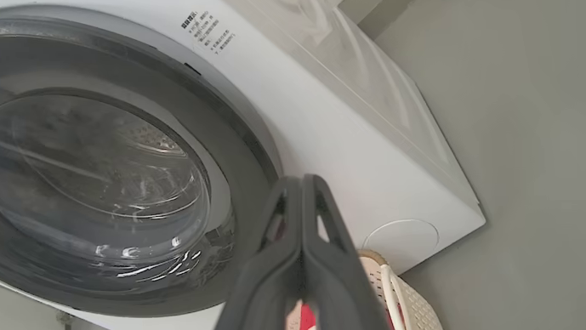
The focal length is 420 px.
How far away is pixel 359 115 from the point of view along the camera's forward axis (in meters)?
0.48

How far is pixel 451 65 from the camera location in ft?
2.96

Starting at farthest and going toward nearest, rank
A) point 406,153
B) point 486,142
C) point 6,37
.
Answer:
1. point 486,142
2. point 406,153
3. point 6,37

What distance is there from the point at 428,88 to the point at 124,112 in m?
0.68

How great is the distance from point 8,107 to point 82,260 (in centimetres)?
24.7

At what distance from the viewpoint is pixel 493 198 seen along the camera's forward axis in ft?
2.10

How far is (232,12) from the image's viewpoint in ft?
1.30

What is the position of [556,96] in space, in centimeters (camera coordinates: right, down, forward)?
(41.0, -10.7, 64.7)

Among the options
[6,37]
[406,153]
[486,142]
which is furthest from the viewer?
[486,142]

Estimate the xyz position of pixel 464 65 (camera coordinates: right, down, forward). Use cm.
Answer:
(35.6, -20.8, 86.5)

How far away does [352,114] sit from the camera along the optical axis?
1.539ft

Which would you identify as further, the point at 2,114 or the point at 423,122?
the point at 423,122

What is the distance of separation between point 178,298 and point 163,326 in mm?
103

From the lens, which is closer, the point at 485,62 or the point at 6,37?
the point at 6,37

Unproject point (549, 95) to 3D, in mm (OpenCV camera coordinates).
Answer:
(404, -110, 657)

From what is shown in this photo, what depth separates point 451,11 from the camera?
101.3 cm

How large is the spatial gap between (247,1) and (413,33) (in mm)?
778

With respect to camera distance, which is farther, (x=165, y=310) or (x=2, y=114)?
(x=165, y=310)

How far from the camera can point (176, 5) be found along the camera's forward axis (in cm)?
38.9

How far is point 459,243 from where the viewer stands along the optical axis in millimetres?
642

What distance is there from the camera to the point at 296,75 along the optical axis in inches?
17.25

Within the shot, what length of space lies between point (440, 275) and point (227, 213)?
13.66 inches

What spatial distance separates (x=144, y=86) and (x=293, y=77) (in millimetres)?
151
